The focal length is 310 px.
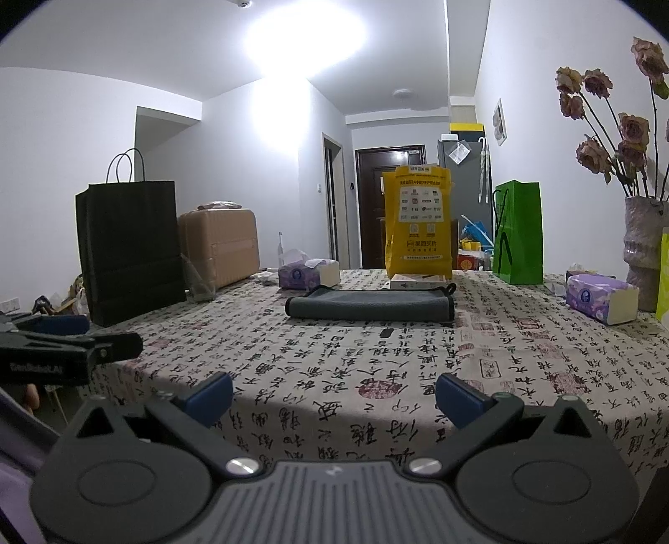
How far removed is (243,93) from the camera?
2994mm

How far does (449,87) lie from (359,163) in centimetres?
215.2

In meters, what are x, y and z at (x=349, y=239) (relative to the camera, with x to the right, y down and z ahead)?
(0.224, -0.982, 4.786)

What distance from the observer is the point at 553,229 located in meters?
1.257

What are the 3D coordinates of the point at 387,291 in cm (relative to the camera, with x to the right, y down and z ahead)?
(11.5, -2.4, 67.8)

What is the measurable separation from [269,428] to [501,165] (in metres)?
2.851

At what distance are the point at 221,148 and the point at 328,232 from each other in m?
1.732

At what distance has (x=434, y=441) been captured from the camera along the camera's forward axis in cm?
23.8

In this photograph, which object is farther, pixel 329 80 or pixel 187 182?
pixel 187 182

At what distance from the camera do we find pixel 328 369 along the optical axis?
1.173ft

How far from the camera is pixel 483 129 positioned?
9.179 feet

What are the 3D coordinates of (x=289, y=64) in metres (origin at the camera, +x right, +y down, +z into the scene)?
(-0.506, -2.603, 2.648)

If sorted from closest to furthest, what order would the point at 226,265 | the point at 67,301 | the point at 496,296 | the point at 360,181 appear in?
1. the point at 496,296
2. the point at 226,265
3. the point at 67,301
4. the point at 360,181

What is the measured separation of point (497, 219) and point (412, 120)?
449.0 cm

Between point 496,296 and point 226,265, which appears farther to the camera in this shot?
point 226,265

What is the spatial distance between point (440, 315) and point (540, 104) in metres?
1.489

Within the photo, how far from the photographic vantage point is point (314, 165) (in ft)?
11.348

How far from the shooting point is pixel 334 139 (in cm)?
406.1

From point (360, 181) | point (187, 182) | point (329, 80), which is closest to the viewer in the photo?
point (329, 80)

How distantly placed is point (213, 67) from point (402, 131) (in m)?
3.157

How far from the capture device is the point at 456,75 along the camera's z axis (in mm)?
2604

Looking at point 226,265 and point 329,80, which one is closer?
point 226,265

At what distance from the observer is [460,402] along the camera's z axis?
0.350 feet
